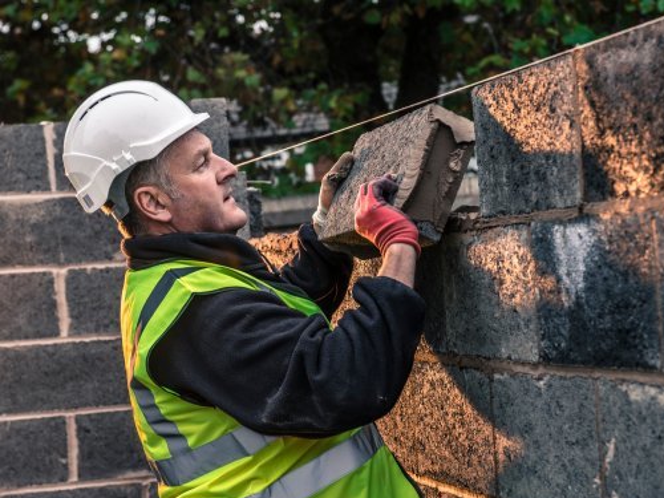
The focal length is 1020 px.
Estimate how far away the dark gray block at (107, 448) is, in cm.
441.8
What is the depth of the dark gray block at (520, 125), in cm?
235.5
